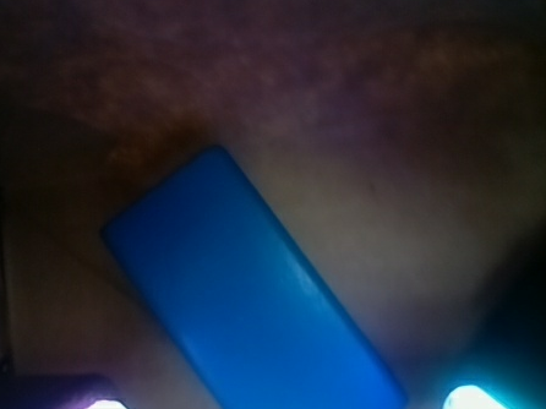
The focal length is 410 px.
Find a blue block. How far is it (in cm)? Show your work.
Position in the image: (213, 262)
Edge pixels: (191, 364), (314, 273)
Apparent size = sqrt((314 - 191)^2 + (364 - 273)^2) = 153 px
Physical size ≈ 3.5 cm
Depth = focal length * physical size / apparent size = 410 * 3.5 / 153 = 9.4 cm
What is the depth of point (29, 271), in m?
0.109
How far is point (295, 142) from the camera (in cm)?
10.5
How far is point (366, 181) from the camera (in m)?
0.103
